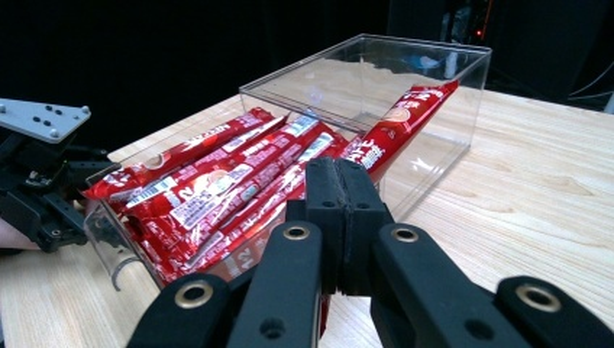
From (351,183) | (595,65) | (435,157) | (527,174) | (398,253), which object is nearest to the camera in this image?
(398,253)

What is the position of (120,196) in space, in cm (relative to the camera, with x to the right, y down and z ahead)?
(-12.1, 1.5, 20.4)

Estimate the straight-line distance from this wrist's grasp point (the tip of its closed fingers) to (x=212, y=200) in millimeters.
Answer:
91

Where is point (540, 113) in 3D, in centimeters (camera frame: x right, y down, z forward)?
(30.1, -7.7, 40.1)

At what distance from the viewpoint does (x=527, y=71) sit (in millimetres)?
1452

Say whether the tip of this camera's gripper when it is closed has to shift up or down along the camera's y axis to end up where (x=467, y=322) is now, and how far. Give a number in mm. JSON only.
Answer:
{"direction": "down", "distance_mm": 17}

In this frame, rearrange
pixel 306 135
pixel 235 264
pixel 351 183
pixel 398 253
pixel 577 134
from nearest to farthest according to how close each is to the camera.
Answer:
pixel 398 253 < pixel 351 183 < pixel 235 264 < pixel 306 135 < pixel 577 134

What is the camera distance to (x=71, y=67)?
0.873 meters

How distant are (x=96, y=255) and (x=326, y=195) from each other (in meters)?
0.304

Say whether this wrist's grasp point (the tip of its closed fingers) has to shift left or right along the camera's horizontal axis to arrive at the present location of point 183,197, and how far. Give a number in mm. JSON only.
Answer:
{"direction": "left", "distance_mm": 81}

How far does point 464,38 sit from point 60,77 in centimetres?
172.0

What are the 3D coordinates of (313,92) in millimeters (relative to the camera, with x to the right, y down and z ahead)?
(8, -92, 354)

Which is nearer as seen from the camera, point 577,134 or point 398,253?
point 398,253

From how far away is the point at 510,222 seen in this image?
0.270m

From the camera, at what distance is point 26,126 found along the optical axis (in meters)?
0.239

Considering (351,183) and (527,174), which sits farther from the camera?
(527,174)

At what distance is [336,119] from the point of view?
229 mm

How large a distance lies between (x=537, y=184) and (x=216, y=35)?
109.4 cm

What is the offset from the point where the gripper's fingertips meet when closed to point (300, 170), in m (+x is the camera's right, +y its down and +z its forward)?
(-0.013, -0.009, 0.087)

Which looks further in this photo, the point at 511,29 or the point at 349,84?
the point at 511,29

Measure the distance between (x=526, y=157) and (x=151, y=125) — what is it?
108.3cm

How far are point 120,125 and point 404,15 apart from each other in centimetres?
111.6

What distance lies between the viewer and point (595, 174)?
304 millimetres

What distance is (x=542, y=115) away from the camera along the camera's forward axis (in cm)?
39.9

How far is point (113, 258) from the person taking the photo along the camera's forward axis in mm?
265

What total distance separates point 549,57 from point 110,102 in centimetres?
171.8

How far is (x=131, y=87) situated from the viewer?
0.990m
